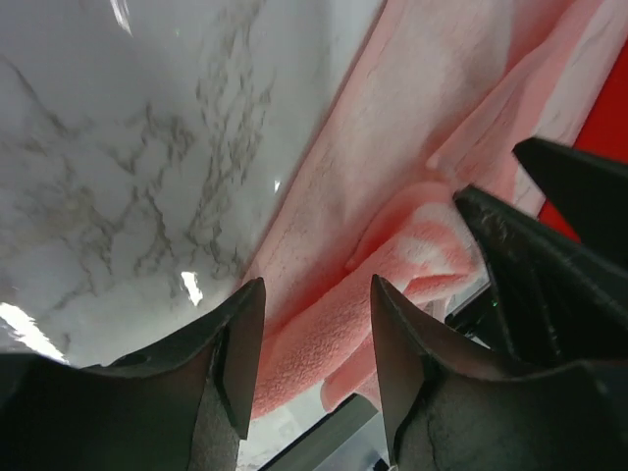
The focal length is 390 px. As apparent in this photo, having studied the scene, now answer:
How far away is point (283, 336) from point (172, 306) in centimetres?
5.4

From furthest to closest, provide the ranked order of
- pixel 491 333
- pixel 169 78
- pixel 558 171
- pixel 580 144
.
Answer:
pixel 491 333
pixel 580 144
pixel 558 171
pixel 169 78

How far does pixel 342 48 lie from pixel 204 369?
10.1 cm

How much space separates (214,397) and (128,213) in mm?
56

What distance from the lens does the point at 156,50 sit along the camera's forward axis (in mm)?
86

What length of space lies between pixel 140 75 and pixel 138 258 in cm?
5.4

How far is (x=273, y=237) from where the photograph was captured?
5.96 inches

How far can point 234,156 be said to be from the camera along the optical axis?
11.7 cm

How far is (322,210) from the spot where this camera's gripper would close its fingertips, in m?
0.033

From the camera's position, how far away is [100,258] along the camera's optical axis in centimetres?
10.7

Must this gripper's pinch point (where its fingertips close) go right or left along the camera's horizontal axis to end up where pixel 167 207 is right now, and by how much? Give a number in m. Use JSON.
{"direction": "left", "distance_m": 0.043}

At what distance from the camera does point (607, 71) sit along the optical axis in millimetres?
305

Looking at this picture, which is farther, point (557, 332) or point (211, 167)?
point (557, 332)

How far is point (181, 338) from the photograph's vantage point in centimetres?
8.8

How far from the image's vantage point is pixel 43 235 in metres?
0.093

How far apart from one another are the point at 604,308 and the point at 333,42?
0.393ft

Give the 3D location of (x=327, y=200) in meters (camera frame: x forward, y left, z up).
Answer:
(0.161, -0.003, 0.015)

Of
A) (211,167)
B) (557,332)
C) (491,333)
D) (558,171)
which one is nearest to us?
(211,167)

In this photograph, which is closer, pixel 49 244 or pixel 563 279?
pixel 49 244

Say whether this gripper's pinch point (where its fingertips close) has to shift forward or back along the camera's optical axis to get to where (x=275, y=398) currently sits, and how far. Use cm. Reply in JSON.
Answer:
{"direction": "forward", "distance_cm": 1.9}

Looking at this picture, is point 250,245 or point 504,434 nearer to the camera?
point 504,434

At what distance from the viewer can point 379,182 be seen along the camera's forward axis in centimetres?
17.8

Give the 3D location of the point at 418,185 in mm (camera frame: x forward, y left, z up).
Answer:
(184, -47, 25)

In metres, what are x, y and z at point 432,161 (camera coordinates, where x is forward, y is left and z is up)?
(0.191, -0.056, 0.038)

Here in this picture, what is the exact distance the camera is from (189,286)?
0.451 ft

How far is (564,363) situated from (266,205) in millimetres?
130

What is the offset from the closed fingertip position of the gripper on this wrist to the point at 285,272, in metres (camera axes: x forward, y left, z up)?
(0.022, 0.014, 0.003)
